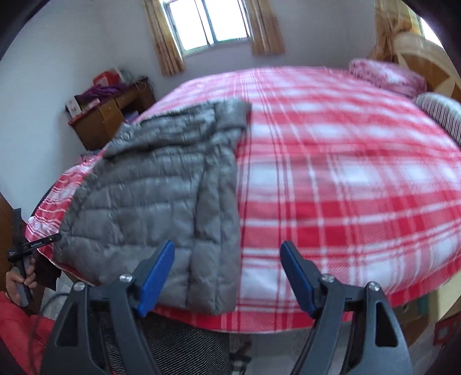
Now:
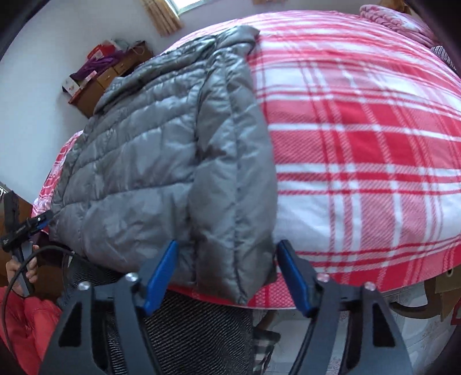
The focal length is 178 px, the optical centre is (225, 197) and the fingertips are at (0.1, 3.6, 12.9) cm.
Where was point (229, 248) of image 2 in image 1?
[213, 287]
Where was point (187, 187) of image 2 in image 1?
[187, 251]
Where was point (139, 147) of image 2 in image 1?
[155, 217]
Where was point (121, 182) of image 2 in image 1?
[140, 238]
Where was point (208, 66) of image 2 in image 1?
[207, 154]
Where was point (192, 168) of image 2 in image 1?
[191, 240]
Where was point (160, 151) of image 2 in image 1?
[170, 225]
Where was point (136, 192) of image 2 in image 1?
[153, 249]
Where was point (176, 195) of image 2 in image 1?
[180, 255]
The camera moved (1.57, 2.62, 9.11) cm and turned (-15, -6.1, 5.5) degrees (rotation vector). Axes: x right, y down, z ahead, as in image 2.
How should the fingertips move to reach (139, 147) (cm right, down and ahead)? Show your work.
In image 1: (155, 217)
Lens distortion: too large to triangulate
Estimated depth ≈ 18.2 cm
Right of the camera ≈ -10.1 cm
Down from the camera ≈ -5.7 cm
Offset = (right, down, depth) − fingertips = (-10.1, -5.7, 18.2) − (0.1, 3.6, 12.9) = (-10.2, -9.3, 5.3) cm
Would the fingertips close on that exact spot? no
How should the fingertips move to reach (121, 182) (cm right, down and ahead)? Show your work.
In image 1: (140, 238)
Lens distortion: noticeable, but triangulation still works here
With the camera's turn undone = (140, 238) rotated by (15, 6.1, -5.5) degrees = (166, 197)
Shift in x = 166 − 121 = 45 px
Pixels from centre = 166 − 225 = -59 px
Depth = (focal length × move right − pixels from centre × move ahead) / shift = (178 × 1.57 − (-59) × 9.11) / 45 = (279.46 − (-537.49)) / 45 = 816.95 / 45 = 18.2 cm
Right of the camera ≈ -12.3 cm
Down from the camera ≈ -1.8 cm
Offset = (right, down, depth) − fingertips = (-12.3, -1.8, 18.2) − (0.1, 3.6, 12.9) = (-12.4, -5.4, 5.3) cm
Would the fingertips close on that exact spot? no
